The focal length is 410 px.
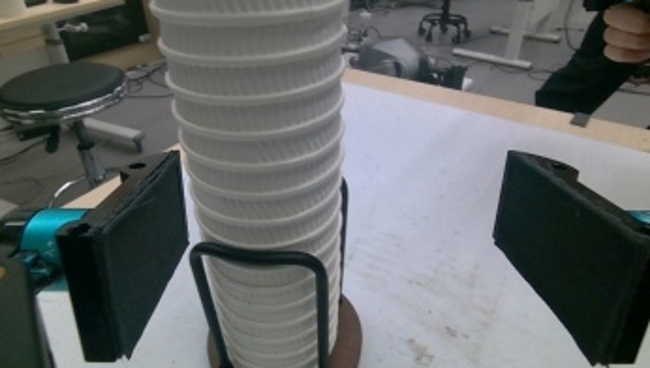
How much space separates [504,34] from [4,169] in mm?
3274

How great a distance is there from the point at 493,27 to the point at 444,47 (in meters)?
0.588

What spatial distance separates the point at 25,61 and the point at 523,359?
210.4 cm

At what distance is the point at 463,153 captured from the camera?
0.514 metres

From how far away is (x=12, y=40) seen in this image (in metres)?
1.613

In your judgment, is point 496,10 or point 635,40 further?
point 496,10

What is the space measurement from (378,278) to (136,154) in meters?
1.624

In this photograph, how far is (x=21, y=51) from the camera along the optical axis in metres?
1.648

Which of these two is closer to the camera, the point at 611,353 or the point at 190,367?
the point at 611,353

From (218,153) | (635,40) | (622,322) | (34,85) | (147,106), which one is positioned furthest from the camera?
(147,106)

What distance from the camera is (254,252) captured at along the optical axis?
7.41 inches

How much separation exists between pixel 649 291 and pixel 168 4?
0.150 m

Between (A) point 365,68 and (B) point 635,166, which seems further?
(A) point 365,68

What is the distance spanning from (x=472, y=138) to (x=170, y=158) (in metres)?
0.513

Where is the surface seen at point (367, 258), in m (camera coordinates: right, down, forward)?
(0.036, 0.065, 0.362)

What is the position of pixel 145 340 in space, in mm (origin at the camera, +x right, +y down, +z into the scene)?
(-130, 113, 291)

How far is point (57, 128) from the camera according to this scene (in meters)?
0.990

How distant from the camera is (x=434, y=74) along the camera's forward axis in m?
2.025

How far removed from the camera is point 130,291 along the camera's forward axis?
0.074 meters

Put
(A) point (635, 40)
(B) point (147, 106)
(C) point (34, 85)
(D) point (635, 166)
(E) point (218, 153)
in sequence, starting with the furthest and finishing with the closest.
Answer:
1. (B) point (147, 106)
2. (C) point (34, 85)
3. (D) point (635, 166)
4. (A) point (635, 40)
5. (E) point (218, 153)

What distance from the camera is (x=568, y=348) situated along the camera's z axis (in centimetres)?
29.4

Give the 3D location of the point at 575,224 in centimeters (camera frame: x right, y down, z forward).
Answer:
(4.7, 0.8, 8.0)

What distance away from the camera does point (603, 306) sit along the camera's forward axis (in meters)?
0.074
